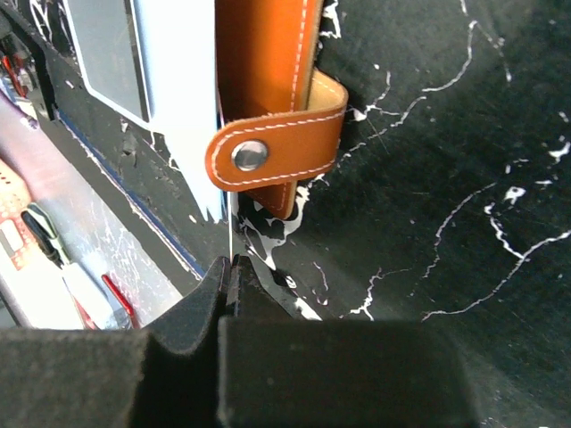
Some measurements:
measured depth of pixel (x=212, y=106)	11.4 centimeters.
pixel (x=118, y=280) z distance from camera	46.5 centimeters.
pixel (x=535, y=250) distance from lens	9.8 centimeters.
closer to viewer pixel (x=431, y=60) vs pixel (x=417, y=230)	Pixel (x=431, y=60).
